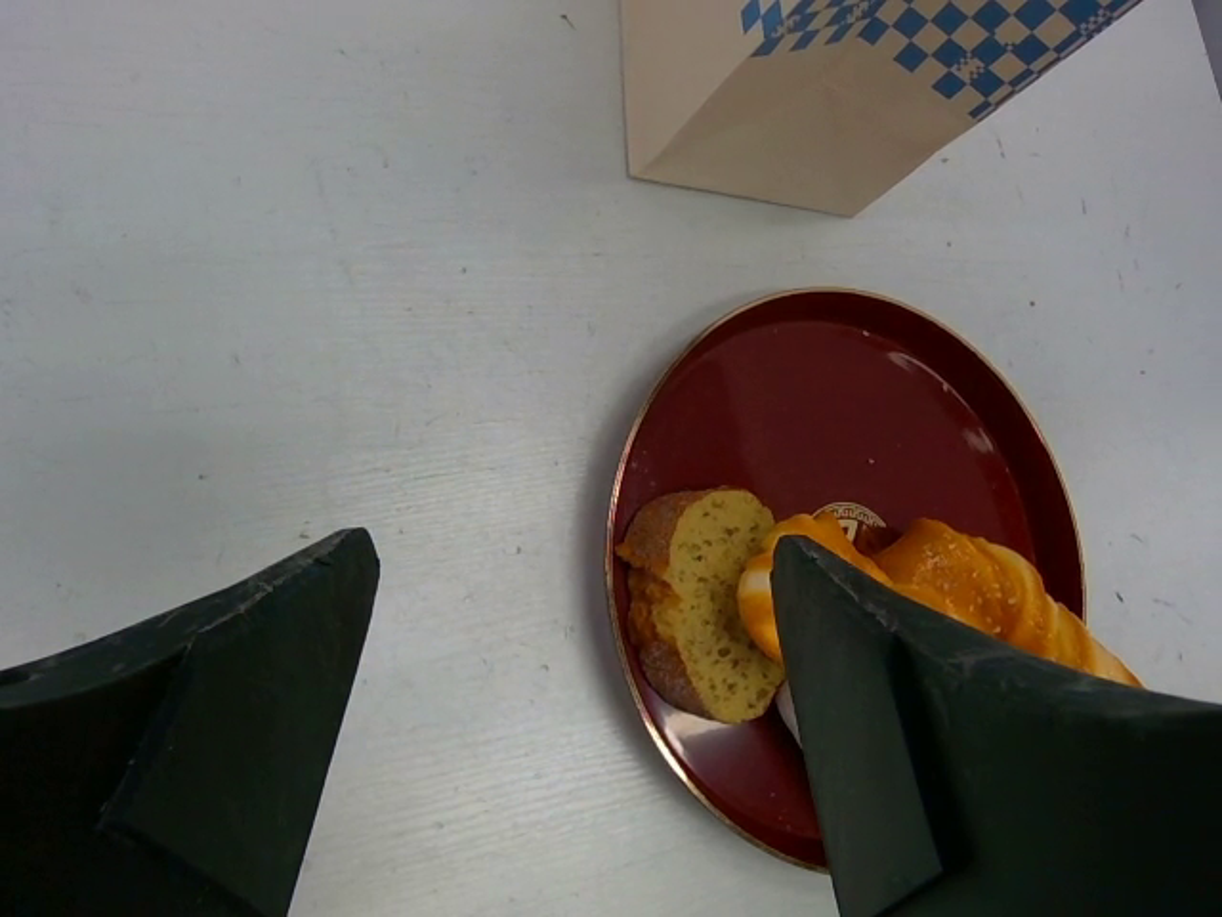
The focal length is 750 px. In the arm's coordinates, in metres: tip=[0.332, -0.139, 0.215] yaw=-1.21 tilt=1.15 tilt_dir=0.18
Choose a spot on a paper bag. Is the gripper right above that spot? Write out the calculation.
Paper bag: at (804, 104)
Spot straight below the gripper: (418, 599)
Error right in the image ~ 0.154 m
Error up in the image ~ 0.233 m
Image right, in the arm's axes = (cos(yaw), sin(yaw)) = (cos(-1.21), sin(-1.21)) = (0.353, -0.936)
Image up, in the arm's axes = (-sin(yaw), cos(yaw)) = (0.936, 0.353)
Move = error right * image right + error up * image up = 0.154 * (0.353, -0.936) + 0.233 * (0.936, 0.353) = (0.272, -0.062) m
New position = tip + move = (0.332, -0.139) + (0.272, -0.062) = (0.604, -0.201) m
Distance to move = sqrt(0.272**2 + (-0.062)**2) = 0.279 m
Lined up (within 0.02 m)? 0.279 >= 0.02, so no
